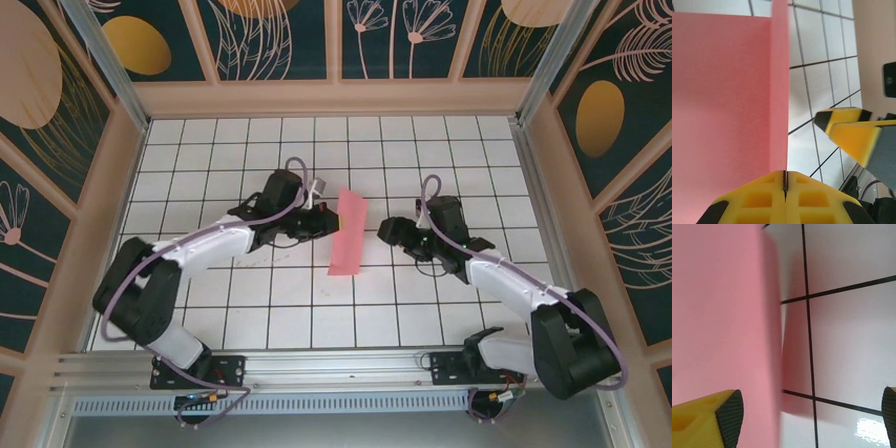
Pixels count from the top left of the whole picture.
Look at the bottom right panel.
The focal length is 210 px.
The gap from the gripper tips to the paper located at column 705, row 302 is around 100 mm.
